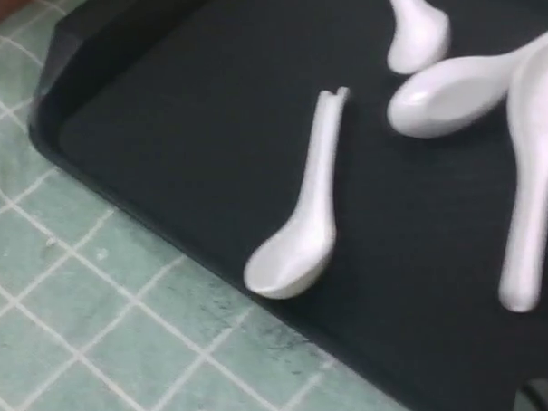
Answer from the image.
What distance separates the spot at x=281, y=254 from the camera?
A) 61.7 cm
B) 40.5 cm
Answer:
B
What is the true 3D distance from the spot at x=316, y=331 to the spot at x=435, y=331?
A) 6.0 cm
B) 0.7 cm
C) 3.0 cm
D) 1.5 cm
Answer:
A
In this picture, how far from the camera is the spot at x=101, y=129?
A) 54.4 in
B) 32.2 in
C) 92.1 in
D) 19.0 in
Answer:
D
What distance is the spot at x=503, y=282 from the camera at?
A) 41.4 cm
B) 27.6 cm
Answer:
A
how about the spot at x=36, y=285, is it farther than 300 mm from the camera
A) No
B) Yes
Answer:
B
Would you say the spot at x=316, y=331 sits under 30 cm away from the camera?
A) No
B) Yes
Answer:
A
